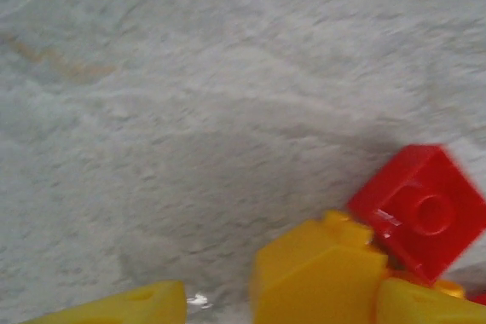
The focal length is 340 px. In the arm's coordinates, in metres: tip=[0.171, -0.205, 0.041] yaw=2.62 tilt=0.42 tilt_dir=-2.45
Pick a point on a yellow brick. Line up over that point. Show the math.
Yellow brick: at (319, 285)
Going straight down, the gripper lands at: (280, 299)
Gap right in the image ≈ 0.010 m
Gap up in the image ≈ 0.005 m
Image right, in the arm's axes = (cos(yaw), sin(yaw)) = (cos(2.62), sin(2.62)) = (-0.867, 0.498)
Image up, in the arm's axes = (-sin(yaw), cos(yaw)) = (-0.498, -0.867)
Move = gap right × image right + gap up × image up = 0.010 × (-0.867, 0.498) + 0.005 × (-0.498, -0.867) = (-0.011, 0.001) m
New position = tip + move = (0.171, -0.205) + (-0.011, 0.001) = (0.160, -0.204) m
Length of the move = √((-0.011)² + 0.001²) = 0.011 m
Already lined up (within 0.02 m)? 0.011 < 0.02, so yes
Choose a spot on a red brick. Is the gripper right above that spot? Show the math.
Red brick: at (423, 211)
Going straight down, the gripper lands at: (280, 299)
Gap right in the image ≈ 0.046 m
Gap up in the image ≈ 0.023 m
Image right, in the arm's axes = (cos(yaw), sin(yaw)) = (cos(2.62), sin(2.62)) = (-0.867, 0.498)
Image up, in the arm's axes = (-sin(yaw), cos(yaw)) = (-0.498, -0.867)
Move = gap right × image right + gap up × image up = 0.046 × (-0.867, 0.498) + 0.023 × (-0.498, -0.867) = (-0.051, 0.003) m
New position = tip + move = (0.171, -0.205) + (-0.051, 0.003) = (0.120, -0.202) m
Length of the move = √((-0.051)² + 0.003²) = 0.051 m
Lined up (within 0.02 m)? 0.051 ≥ 0.02, so no
